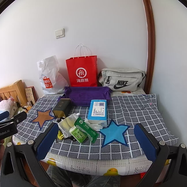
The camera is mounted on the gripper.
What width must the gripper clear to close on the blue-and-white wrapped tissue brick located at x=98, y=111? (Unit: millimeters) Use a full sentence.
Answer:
Edge to edge, the blue-and-white wrapped tissue brick located at x=98, y=111 spans 89 millimeters.
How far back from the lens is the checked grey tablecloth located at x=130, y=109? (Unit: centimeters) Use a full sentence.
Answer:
The camera sees the checked grey tablecloth located at x=130, y=109 at a depth of 50.8 centimeters.
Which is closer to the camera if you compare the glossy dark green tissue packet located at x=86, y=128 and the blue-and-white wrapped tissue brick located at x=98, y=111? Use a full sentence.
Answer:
In the depth comparison of the glossy dark green tissue packet located at x=86, y=128 and the blue-and-white wrapped tissue brick located at x=98, y=111, the closer one is the glossy dark green tissue packet.
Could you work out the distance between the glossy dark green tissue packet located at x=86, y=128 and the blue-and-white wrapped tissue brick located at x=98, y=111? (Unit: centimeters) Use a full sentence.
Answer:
distance from the glossy dark green tissue packet located at x=86, y=128 to the blue-and-white wrapped tissue brick located at x=98, y=111 is roughly 11.1 centimeters
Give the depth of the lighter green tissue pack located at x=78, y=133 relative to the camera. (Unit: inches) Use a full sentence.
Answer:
The z-distance from the camera to the lighter green tissue pack located at x=78, y=133 is 12.9 inches.
